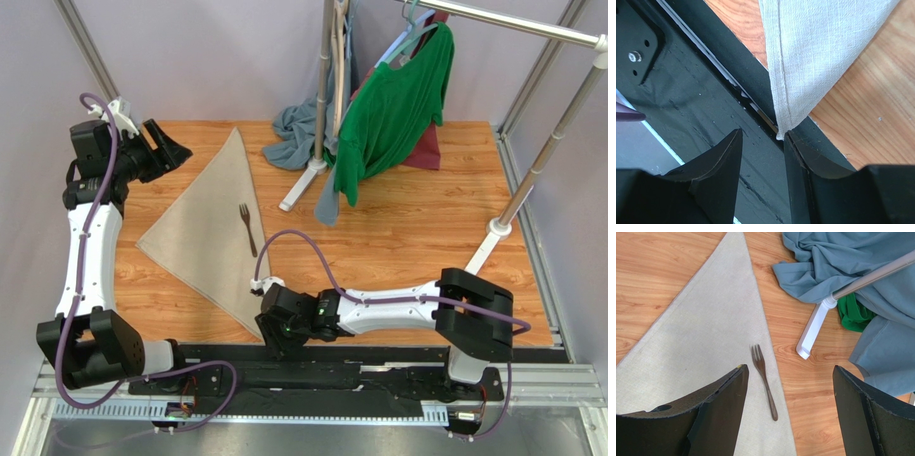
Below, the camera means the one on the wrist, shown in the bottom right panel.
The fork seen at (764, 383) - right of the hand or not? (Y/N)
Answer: N.
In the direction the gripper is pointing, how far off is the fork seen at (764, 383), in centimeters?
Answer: 13.5
